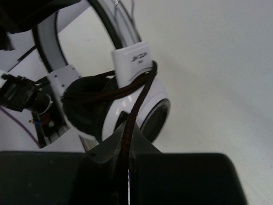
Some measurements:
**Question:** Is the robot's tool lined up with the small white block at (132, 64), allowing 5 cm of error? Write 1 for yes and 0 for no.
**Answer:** 1

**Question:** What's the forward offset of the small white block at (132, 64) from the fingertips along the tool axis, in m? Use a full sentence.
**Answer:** Moving straight along its axis, the tool tip reaches the level of the small white block at (132, 64) after 0.044 m.

